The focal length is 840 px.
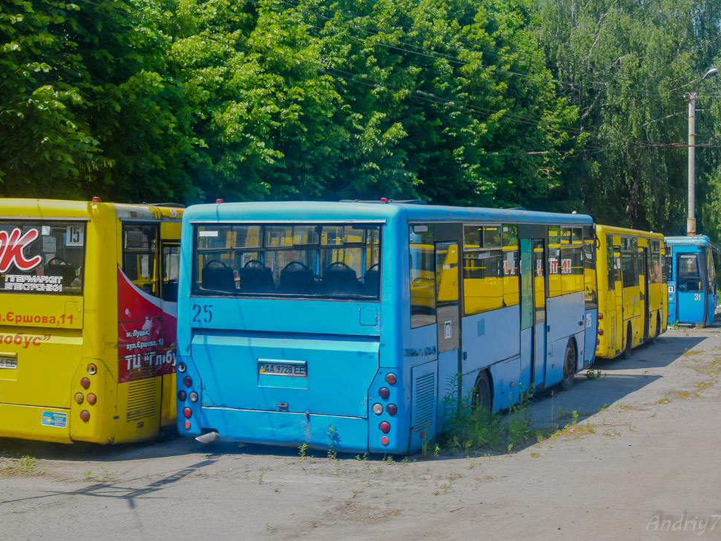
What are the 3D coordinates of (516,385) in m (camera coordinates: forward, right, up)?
(12.46, 2.31, -1.70)

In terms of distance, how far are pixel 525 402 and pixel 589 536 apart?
6.96 metres

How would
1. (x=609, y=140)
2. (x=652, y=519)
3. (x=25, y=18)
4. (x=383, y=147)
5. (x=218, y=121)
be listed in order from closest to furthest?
(x=652, y=519) → (x=25, y=18) → (x=218, y=121) → (x=383, y=147) → (x=609, y=140)

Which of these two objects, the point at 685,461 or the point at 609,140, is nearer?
the point at 685,461

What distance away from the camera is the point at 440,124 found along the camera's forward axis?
33103mm

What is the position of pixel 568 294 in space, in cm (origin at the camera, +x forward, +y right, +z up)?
(1528, 376, -43)

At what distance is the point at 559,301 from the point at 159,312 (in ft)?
24.7

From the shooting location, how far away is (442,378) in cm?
965

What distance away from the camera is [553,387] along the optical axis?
51.7 feet

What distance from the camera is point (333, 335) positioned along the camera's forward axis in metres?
8.89

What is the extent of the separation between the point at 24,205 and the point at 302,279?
3176 mm

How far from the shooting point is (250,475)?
8.43 metres

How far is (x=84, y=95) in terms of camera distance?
50.6 feet

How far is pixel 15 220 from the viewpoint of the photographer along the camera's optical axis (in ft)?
30.3

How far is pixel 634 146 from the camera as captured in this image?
1653 inches

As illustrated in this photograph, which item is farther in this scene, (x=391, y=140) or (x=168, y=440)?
(x=391, y=140)

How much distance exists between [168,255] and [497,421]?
457 cm

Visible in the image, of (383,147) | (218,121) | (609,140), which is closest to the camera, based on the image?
(218,121)

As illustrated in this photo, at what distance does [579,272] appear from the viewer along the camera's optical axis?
640 inches

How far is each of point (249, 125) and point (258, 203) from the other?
40.0ft

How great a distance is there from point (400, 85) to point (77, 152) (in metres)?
17.7

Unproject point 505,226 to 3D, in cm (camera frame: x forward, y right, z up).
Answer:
(1200, 206, 63)

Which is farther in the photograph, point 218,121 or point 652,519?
point 218,121
